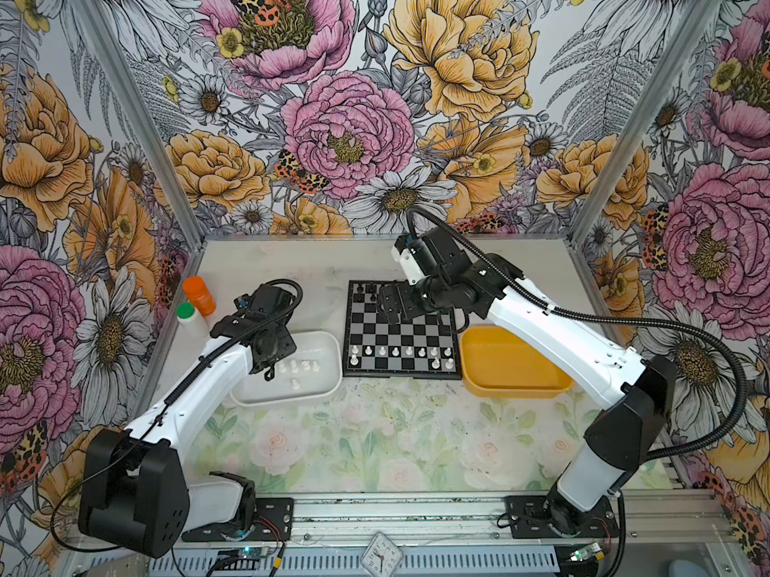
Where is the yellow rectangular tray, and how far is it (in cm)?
(484, 359), 99.1 cm
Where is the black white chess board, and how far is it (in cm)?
(424, 346), 96.4 cm
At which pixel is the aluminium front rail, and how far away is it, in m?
(685, 514), 0.766 m
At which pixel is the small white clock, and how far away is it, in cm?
(381, 557), 69.5 cm
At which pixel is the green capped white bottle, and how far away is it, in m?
(192, 324), 0.953 m
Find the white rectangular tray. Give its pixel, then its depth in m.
(314, 371), 0.941 m
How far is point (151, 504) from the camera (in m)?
0.404
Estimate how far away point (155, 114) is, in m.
0.982
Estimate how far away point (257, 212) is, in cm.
122.0
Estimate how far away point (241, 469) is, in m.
0.811
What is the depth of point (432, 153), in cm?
106.9
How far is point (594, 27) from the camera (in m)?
0.849
